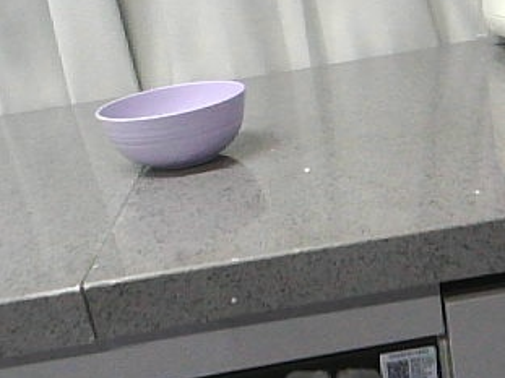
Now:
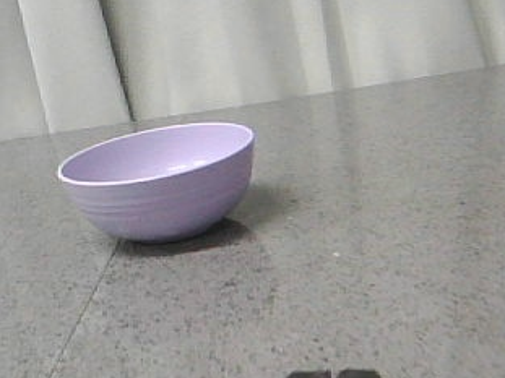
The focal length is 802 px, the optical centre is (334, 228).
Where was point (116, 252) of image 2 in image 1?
[140, 176]
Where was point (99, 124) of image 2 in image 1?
[114, 95]
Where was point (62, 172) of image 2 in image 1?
[99, 114]
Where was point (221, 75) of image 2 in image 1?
[217, 54]
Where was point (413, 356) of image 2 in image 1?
[355, 219]
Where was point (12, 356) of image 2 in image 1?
[73, 233]
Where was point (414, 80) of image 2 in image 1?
[380, 57]
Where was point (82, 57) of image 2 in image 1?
[99, 39]
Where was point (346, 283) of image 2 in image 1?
[313, 184]
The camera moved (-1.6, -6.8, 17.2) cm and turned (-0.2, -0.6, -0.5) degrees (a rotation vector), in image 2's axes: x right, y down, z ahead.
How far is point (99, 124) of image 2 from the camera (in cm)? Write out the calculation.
Same point in image 1: (114, 95)
Lens distortion: small
Corrected for the turn = (114, 95) rotated by (0.2, 0.6, 0.5) degrees = (124, 91)
Shift in y = 91 − 124 = -33 px
Pixels from centre = 91 − 228 = -137 px
Depth = (focal length × move down − pixels from centre × move ahead) / shift = (802 × (-6.8) − (-137) × 17.2) / (-33) = (-5453.6 − (-2356.4)) / (-33) = -3097.2 / (-33) = 93.9 cm
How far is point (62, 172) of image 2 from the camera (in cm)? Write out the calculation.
Same point in image 1: (99, 114)
Lens distortion: small
Corrected for the turn = (99, 114) rotated by (0.2, 0.6, 0.5) degrees = (109, 109)
Shift in y = 109 − 172 = -63 px
Pixels from centre = 109 − 228 = -119 px
Depth = (focal length × move down − pixels from centre × move ahead) / shift = (802 × (-6.8) − (-119) × 17.2) / (-63) = (-5453.6 − (-2046.8)) / (-63) = -3406.8 / (-63) = 54.1 cm
